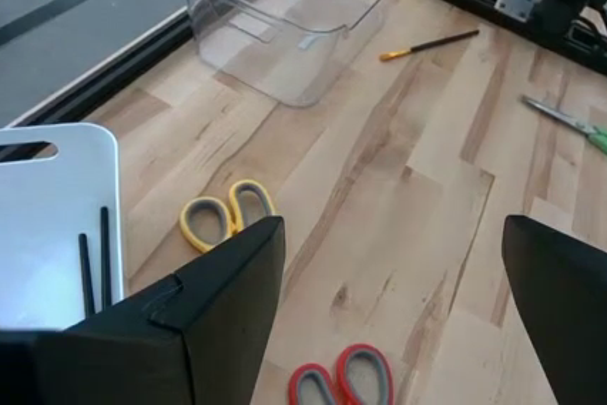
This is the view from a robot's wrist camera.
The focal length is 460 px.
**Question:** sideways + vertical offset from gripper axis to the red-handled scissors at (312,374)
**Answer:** Shift 1.6 inches to the left and 7.8 inches down.

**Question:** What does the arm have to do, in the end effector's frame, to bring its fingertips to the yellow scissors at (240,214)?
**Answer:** The hand-frame displacement from the fingertips to the yellow scissors at (240,214) is 4.1 inches to the left, 4.7 inches down and 9.4 inches forward.

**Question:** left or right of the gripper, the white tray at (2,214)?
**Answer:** I'd say left.

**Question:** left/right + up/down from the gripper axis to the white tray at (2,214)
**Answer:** The alignment correction needed for the white tray at (2,214) in the gripper's own frame is 10.8 inches to the left and 4.1 inches down.

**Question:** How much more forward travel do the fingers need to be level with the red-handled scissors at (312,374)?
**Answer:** About 5.9 inches, forward only.

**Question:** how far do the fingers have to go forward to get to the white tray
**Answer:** About 8.1 inches.

